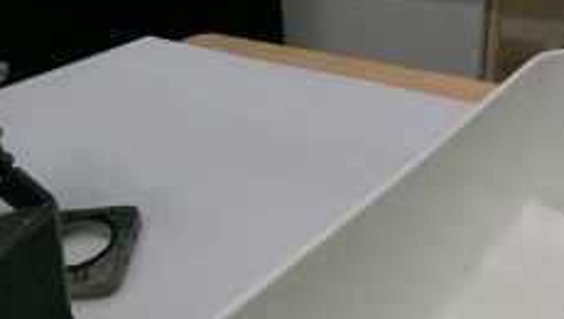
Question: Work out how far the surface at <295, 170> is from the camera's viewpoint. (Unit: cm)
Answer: 39.0cm.

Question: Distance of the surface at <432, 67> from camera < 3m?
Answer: Yep.

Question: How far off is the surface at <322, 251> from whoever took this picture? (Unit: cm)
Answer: 16.4cm.

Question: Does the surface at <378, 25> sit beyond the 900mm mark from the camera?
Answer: Yep.

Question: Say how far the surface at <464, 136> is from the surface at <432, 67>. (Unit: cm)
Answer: 153.1cm.

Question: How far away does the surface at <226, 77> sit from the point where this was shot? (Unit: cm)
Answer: 58.6cm.

